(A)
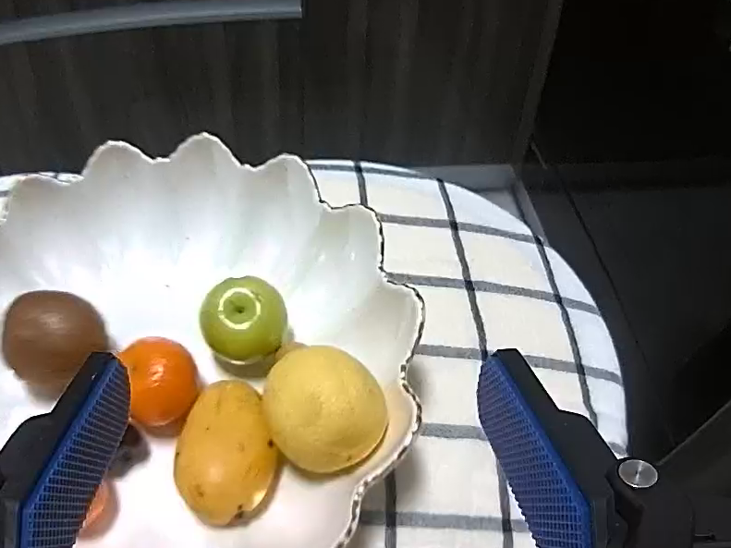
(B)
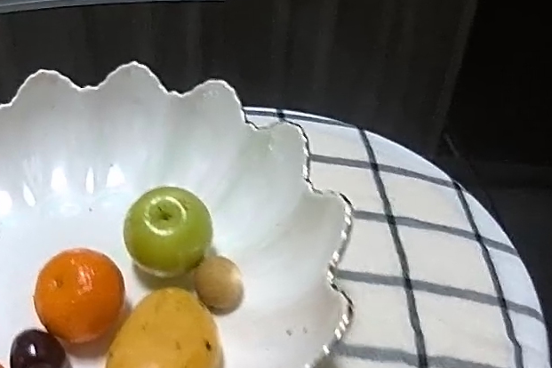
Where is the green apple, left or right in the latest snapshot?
left
